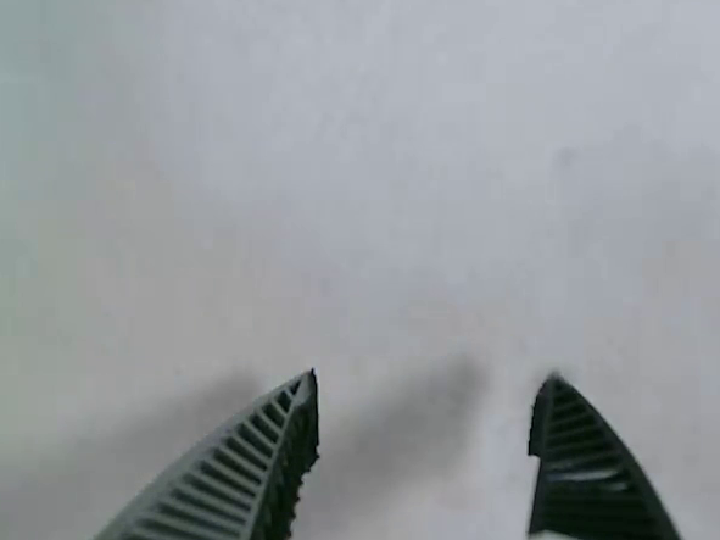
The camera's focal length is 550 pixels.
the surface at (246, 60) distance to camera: 14.2 centimeters
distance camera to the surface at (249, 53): 14.3 centimeters
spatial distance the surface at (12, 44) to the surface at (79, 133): 2.9 centimeters
